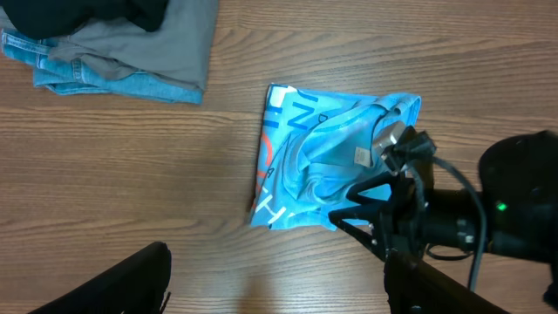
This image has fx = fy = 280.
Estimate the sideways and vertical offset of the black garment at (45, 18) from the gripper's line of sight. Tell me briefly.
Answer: The offset is 25.0cm left and 7.4cm up.
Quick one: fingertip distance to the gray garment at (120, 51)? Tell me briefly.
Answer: 35.2cm in a straight line.
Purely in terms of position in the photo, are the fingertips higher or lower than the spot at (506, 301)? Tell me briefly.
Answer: In the photo, the fingertips appear higher than the spot at (506, 301).
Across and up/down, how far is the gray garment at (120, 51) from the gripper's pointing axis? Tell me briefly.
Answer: The gripper should go 19.4cm left and 3.8cm up.
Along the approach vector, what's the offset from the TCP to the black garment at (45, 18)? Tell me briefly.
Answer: Close to 26.2cm.
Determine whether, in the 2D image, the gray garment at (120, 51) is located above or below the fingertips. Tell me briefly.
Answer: The gray garment at (120, 51) appears above the fingertips in the 2D image.
